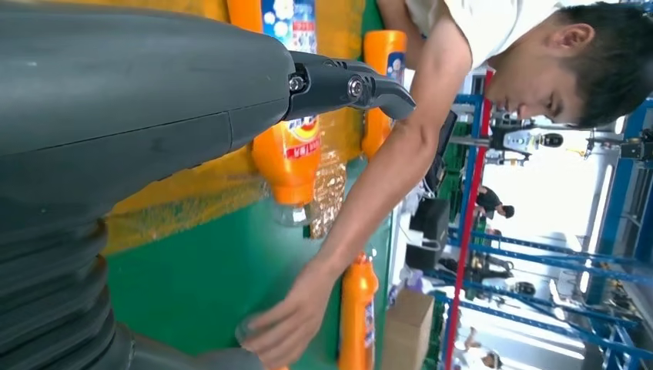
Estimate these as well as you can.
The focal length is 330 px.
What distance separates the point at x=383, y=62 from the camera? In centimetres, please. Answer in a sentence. The point at x=383, y=62 lies at roughly 56.1 centimetres from the camera.
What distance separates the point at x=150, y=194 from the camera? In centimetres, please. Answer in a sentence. The point at x=150, y=194 lies at roughly 28.7 centimetres from the camera.
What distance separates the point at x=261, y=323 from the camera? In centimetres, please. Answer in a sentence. The point at x=261, y=323 lies at roughly 41.3 centimetres from the camera.
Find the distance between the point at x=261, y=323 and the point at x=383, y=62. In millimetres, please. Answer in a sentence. Going straight from the point at x=261, y=323 to the point at x=383, y=62 covers 445 millimetres.
